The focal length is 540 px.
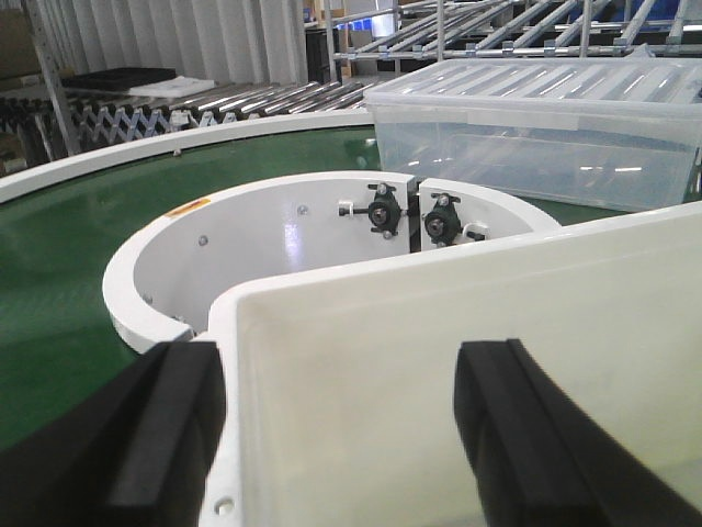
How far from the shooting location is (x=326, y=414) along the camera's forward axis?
0.338 m

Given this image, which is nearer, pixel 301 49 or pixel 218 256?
pixel 218 256

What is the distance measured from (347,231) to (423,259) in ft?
2.419

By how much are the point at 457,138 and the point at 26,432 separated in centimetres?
78.4

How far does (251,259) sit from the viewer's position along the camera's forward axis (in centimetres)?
102.9

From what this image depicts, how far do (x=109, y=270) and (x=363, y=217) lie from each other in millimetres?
465

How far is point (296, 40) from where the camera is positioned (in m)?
2.558

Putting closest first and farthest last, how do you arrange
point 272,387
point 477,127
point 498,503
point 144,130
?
point 498,503
point 272,387
point 477,127
point 144,130

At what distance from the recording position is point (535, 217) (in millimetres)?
779

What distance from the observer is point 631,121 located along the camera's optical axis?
0.790 metres

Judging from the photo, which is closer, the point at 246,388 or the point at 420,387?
the point at 246,388

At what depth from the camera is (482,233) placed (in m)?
0.881

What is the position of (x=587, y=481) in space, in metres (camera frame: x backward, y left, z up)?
(-0.076, -0.035, -0.034)

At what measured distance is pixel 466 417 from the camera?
0.110 meters

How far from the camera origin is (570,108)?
82.7cm

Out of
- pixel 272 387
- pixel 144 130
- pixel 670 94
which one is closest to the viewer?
pixel 272 387

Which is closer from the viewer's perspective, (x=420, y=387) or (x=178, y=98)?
(x=420, y=387)

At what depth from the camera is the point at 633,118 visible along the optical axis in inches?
30.66

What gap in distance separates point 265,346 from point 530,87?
0.840m

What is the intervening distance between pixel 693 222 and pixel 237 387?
292 mm

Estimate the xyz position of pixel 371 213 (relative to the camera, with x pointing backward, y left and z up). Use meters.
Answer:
(-1.005, -0.066, 0.051)

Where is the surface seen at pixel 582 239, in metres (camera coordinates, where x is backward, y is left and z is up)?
(-0.325, -0.148, 0.001)

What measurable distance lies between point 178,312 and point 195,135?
733 millimetres
